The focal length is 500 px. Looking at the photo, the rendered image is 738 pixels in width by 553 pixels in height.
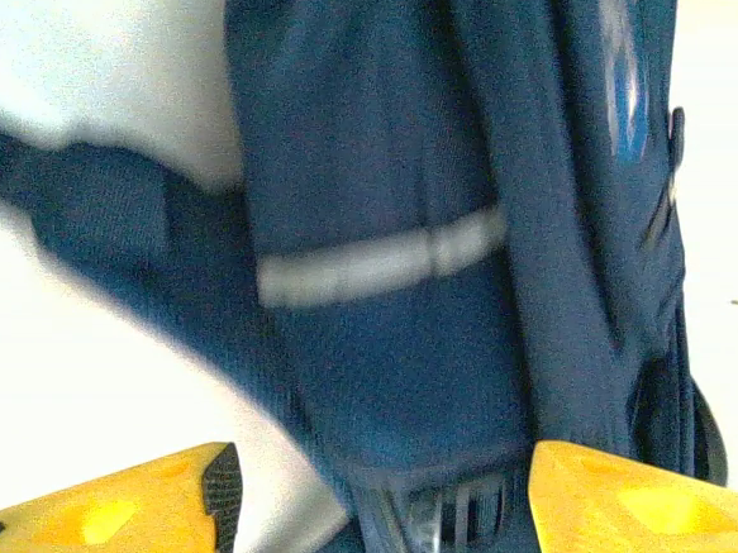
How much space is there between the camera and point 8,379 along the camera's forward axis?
159mm

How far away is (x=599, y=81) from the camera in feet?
0.484

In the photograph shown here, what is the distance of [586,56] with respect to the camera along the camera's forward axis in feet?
0.477

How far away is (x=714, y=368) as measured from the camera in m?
0.774

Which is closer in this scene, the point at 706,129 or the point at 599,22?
the point at 599,22

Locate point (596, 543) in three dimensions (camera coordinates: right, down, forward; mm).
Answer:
(31, 36, 66)

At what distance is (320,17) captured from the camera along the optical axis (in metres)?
0.146

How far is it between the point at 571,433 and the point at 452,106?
0.105m

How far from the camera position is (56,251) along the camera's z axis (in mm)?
158

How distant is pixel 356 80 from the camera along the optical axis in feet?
0.476

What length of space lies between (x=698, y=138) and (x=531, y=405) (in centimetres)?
53.9

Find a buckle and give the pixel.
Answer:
[446,516]

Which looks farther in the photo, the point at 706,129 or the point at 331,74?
the point at 706,129

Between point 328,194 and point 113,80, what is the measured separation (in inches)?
4.14

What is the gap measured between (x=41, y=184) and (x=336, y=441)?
12.3 centimetres

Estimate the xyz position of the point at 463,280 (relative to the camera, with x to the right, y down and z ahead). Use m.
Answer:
(0.029, 0.001, 0.153)

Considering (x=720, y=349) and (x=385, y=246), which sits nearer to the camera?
(x=385, y=246)

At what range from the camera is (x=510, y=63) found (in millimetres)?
140
